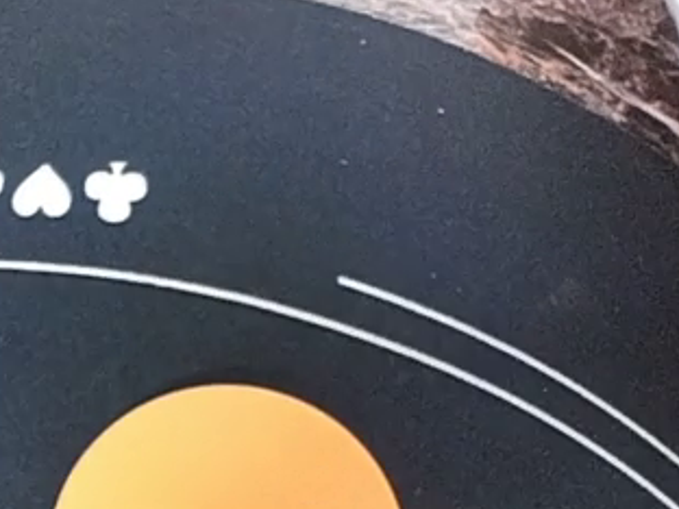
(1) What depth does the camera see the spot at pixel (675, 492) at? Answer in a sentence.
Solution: Measured from the camera, the spot at pixel (675, 492) is 11.0 centimetres away.
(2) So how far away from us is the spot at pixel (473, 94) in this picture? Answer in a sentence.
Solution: Seen from the camera, the spot at pixel (473, 94) lies at a depth of 12.2 centimetres.
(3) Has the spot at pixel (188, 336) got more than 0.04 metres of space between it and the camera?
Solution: Yes.
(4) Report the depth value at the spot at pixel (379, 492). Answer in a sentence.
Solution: The range from the camera to the spot at pixel (379, 492) is 10.0 centimetres.
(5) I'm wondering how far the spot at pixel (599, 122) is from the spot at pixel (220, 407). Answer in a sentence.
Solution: The straight-line distance between the spot at pixel (220, 407) and the spot at pixel (599, 122) is 8.0 centimetres.
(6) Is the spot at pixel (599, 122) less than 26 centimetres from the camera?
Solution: Yes.
